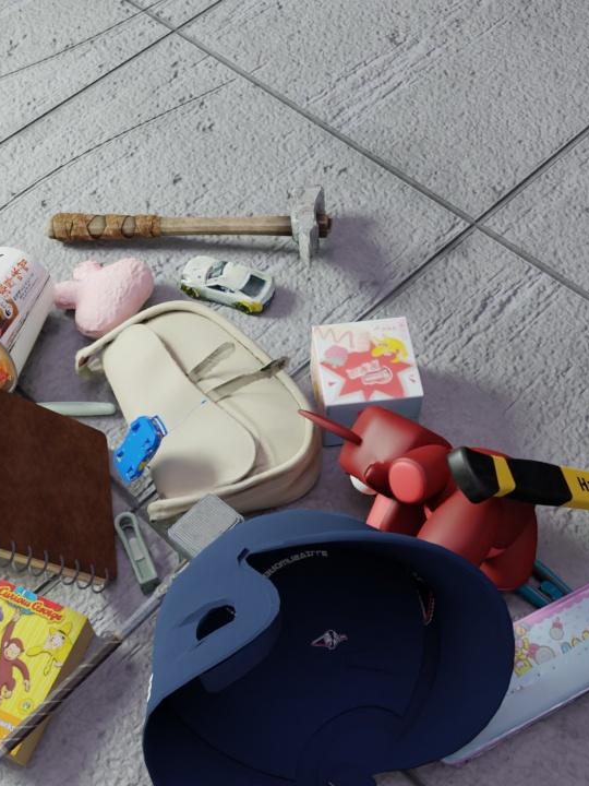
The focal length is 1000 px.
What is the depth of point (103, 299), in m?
1.044
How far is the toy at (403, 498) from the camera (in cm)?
85.2
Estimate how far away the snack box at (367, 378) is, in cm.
96.6
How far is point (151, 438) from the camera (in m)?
0.893
